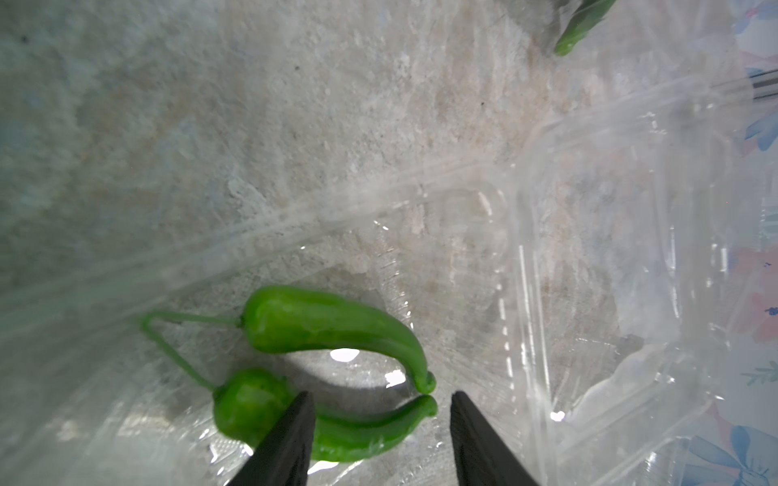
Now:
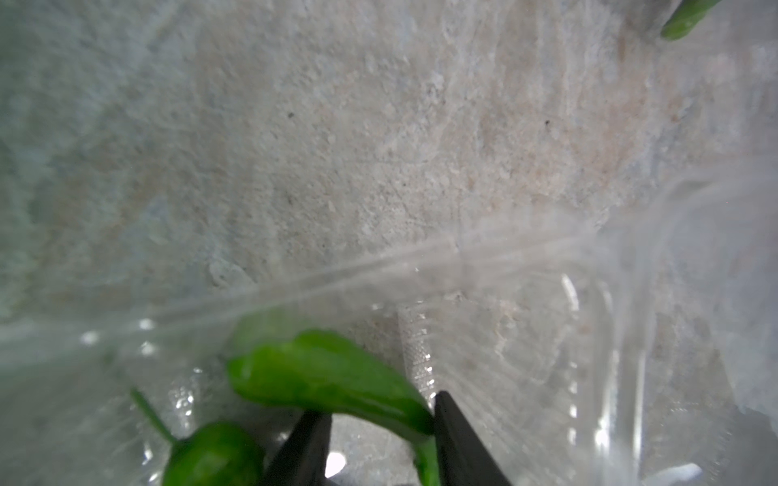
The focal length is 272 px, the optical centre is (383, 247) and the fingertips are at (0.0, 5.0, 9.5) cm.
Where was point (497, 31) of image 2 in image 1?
[446, 30]
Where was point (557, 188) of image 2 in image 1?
[490, 155]
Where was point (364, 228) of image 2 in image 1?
[352, 166]
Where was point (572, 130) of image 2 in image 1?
[500, 112]
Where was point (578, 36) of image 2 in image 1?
[501, 44]
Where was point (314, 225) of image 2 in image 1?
[313, 159]
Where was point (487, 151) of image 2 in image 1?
[441, 119]
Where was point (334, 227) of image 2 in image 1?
[329, 162]
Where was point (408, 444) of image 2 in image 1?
[396, 359]
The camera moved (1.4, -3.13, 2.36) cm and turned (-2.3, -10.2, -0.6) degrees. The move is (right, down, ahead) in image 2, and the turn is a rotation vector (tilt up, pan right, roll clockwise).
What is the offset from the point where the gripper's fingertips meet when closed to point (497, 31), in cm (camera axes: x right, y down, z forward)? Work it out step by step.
In image 1: (446, 30)
Lens distortion: small, but non-square pixels can throw off triangulation
Estimated depth ≈ 9.8 cm
Right of the camera ≈ 4.1 cm
Down from the camera ≈ -7.3 cm
Offset = (right, down, depth) − fingertips = (4.1, -7.3, 9.8) − (0.0, 5.0, 9.5) = (4.1, -12.3, 0.3) cm
Between the fingers? no
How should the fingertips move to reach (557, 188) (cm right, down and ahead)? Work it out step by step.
In image 1: (490, 155)
Lens distortion: small
Without the rotation = (490, 155) rotated by (2.3, 10.2, 0.6) degrees = (554, 135)
Parallax in y = 135 − 188 = -53 px
Pixels from centre = 135 − 247 = -112 px
Depth = (focal length × move down − pixels from centre × move ahead) / parallax = (272 × (-3.13) − (-112) × 2.36) / (-53) = (-851.36 − (-264.32)) / (-53) = -587.04 / (-53) = 11.1 cm
Right of the camera = (x − centre x) × depth / focal length = (557 − 383) × 11.1 / 272 = 7.1 cm
Down from the camera = (y − centre y) × depth / focal length = (188 − 247) × 11.1 / 272 = -2.4 cm
Offset = (right, down, depth) − fingertips = (7.1, -2.4, 11.1) − (0.0, 5.0, 9.5) = (7.1, -7.4, 1.6) cm
Between the fingers? no
